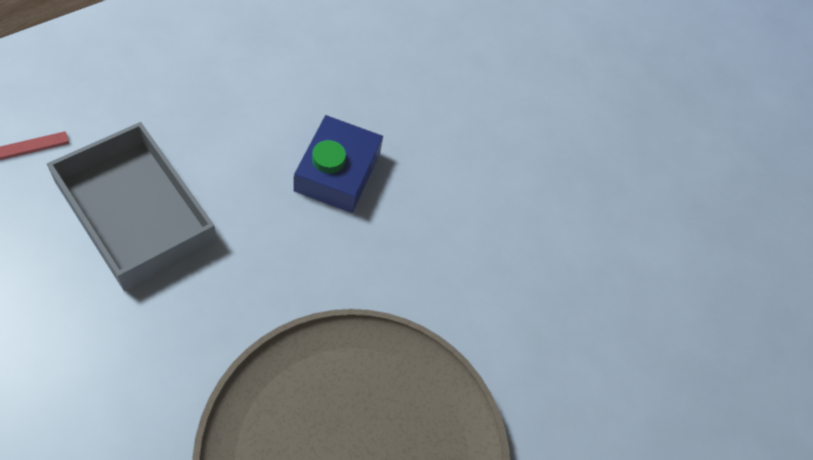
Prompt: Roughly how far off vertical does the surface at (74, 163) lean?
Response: 0 deg

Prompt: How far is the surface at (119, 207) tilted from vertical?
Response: 90 deg

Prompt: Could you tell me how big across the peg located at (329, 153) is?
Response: 0.024 metres

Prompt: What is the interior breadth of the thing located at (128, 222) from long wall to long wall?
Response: 0.065 metres

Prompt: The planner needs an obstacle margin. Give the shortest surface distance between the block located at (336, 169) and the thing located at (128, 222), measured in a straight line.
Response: 0.069 metres

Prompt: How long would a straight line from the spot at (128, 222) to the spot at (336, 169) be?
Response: 0.152 metres

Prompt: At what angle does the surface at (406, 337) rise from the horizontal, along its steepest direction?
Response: 26 deg

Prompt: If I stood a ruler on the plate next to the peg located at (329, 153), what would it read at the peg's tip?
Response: 0.008 metres

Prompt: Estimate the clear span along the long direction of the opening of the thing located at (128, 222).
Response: 0.099 metres

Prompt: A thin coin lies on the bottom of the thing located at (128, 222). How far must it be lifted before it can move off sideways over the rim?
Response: 0.021 metres

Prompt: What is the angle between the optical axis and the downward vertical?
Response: 31 deg

